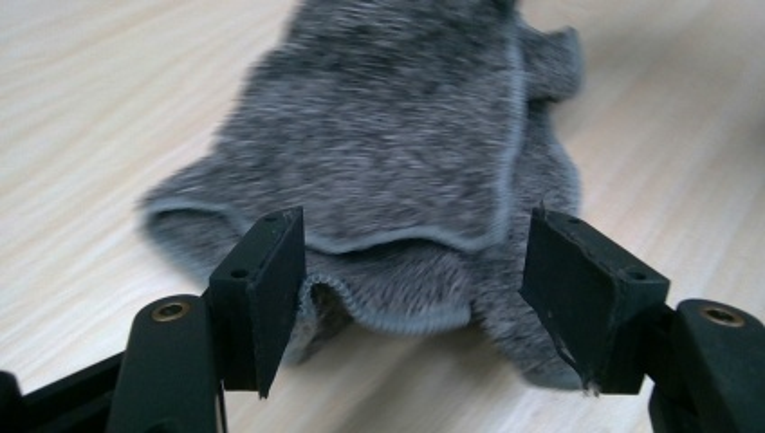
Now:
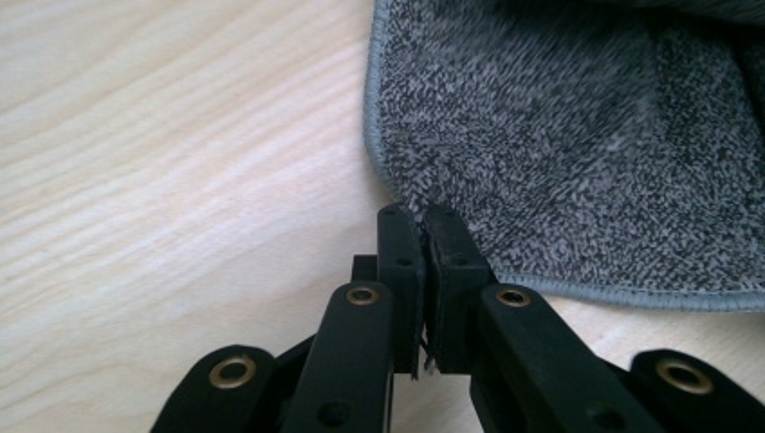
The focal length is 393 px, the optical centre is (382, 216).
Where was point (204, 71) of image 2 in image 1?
[54, 187]
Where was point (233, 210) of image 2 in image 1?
[85, 293]
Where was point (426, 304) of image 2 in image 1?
on the gripper
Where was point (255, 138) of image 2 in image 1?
[102, 232]
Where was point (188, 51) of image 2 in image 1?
[38, 173]
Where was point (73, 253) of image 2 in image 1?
out of view
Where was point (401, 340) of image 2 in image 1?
on the gripper
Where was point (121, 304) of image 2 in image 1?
out of view
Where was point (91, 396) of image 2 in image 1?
out of view
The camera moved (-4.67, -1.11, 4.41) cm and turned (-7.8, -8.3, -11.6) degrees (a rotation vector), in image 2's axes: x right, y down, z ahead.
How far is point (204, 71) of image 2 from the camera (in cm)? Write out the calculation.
Same point in image 1: (54, 187)
Lens distortion: small
Without the rotation = (54, 187) rotated by (7.8, 8.3, 11.6) degrees = (149, 82)
Disparity in x = 149 - 204 = -55 px
Pixels from centre = 149 - 382 = -233 px
Depth = (focal length · move right - pixels from centre · move ahead) / disparity = (393 · (-4.67) - (-233) · 4.41) / (-55) = (-1835.31 - (-1027.53)) / (-55) = -807.78 / (-55) = 14.7 cm
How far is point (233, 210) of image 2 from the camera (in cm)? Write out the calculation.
Same point in image 1: (85, 293)
Lens distortion: small
Without the rotation = (85, 293) rotated by (7.8, 8.3, 11.6) degrees = (164, 185)
Disparity in x = 164 - 233 = -69 px
Pixels from centre = 164 - 382 = -218 px
Depth = (focal length · move right - pixels from centre · move ahead) / disparity = (393 · (-4.67) - (-218) · 4.41) / (-69) = (-1835.31 - (-961.38)) / (-69) = -873.93 / (-69) = 12.7 cm
